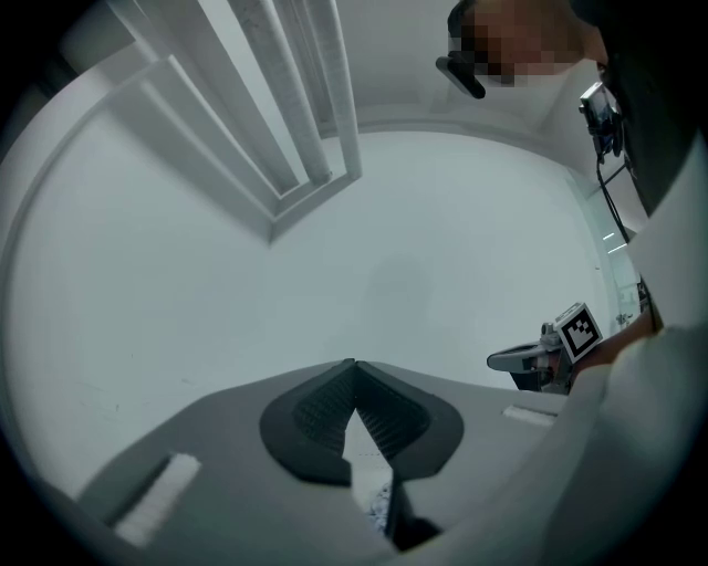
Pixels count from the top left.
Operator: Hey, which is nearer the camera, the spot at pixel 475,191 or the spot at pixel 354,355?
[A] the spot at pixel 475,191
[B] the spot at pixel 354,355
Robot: [B] the spot at pixel 354,355
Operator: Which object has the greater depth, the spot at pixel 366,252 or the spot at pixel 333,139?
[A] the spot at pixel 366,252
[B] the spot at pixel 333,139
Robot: [B] the spot at pixel 333,139
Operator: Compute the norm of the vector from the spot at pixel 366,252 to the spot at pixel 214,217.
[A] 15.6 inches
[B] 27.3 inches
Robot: [B] 27.3 inches
